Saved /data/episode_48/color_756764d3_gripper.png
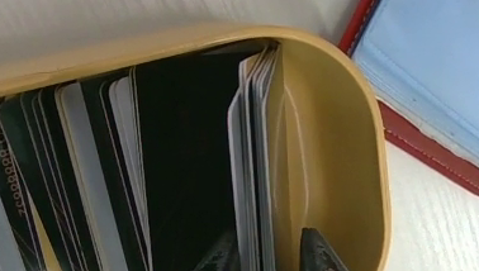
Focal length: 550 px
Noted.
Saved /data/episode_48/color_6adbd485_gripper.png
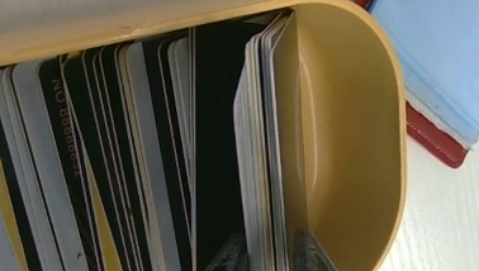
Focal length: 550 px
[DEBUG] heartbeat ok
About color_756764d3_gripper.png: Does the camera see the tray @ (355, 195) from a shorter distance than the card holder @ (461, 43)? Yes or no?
yes
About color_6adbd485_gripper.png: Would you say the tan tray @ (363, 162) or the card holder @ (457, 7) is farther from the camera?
the card holder
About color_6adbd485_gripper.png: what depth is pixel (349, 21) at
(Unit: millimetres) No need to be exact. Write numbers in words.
one hundred fifty-seven millimetres
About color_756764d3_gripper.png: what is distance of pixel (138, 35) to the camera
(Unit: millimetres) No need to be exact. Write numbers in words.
one hundred sixty-two millimetres
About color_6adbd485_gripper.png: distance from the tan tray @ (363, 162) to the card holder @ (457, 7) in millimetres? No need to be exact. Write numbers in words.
eighty-two millimetres
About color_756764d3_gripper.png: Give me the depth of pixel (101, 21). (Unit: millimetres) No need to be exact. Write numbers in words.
one hundred sixty-three millimetres
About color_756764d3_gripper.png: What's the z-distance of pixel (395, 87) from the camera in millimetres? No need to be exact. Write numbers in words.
one hundred ninety-one millimetres
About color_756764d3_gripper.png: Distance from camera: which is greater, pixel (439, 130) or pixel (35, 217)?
pixel (439, 130)
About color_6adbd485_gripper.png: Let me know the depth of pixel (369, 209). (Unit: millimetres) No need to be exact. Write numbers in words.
one hundred eighty-six millimetres
